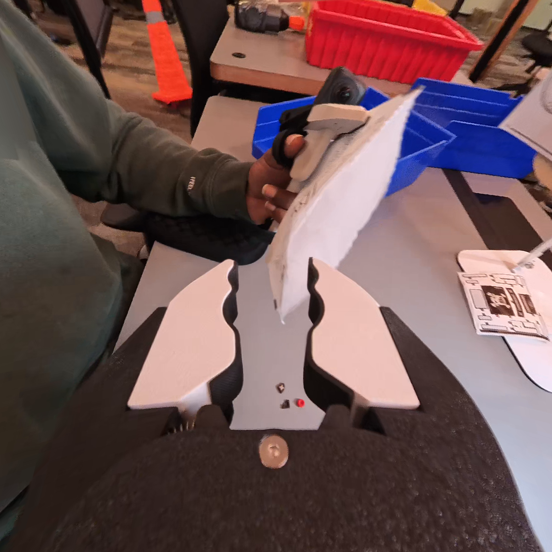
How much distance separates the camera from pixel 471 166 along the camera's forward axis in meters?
0.572

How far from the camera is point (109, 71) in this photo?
85.90 inches

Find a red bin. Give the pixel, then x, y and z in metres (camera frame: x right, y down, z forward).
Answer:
(384, 43), at (0.263, -0.563, 0.607)

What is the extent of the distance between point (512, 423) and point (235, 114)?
0.730 m

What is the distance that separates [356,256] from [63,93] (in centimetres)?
41.4

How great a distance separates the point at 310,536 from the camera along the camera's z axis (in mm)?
39

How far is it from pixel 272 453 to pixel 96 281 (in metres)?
0.284

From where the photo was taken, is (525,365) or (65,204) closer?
(65,204)

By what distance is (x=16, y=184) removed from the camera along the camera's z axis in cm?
19.2

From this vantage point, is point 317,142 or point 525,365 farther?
point 525,365

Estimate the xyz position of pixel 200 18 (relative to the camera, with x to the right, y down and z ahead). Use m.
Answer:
(-0.245, -0.838, 0.811)

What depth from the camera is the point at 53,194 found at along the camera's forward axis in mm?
228

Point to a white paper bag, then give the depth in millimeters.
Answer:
(339,203), 129 millimeters

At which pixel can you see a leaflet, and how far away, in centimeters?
(502, 305), 35.9 centimeters

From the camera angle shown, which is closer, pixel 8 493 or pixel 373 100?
pixel 8 493

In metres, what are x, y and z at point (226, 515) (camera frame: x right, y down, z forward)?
(-0.008, 0.040, 0.041)

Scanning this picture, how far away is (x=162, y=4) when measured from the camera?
3.035 meters

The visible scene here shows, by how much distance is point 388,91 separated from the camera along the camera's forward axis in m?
0.629

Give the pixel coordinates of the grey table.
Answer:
(410, 238)

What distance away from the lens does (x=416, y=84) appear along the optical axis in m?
0.603

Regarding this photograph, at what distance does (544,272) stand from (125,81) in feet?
9.657
